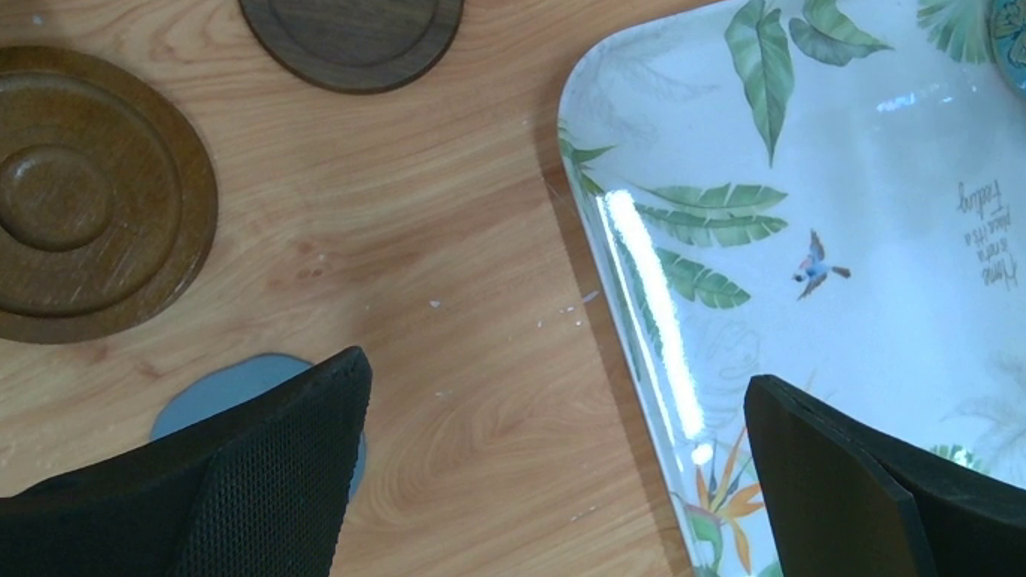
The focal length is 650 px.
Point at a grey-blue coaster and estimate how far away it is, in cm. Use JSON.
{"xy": [237, 382], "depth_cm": 26.5}
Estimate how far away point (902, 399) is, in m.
0.333
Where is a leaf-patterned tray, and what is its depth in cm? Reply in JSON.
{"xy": [850, 240], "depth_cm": 32.0}
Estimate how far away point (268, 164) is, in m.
0.264
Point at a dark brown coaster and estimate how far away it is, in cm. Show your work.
Pixel: (65, 188)
Edges: (65, 50), (65, 340)
Apparent span = 340 - 50 = 290 px
True span ≈ 10.8 cm
Distance from the camera = focal length · true span / apparent span = 650 · 10.8 / 290 = 24.2 cm
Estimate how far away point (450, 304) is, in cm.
28.4
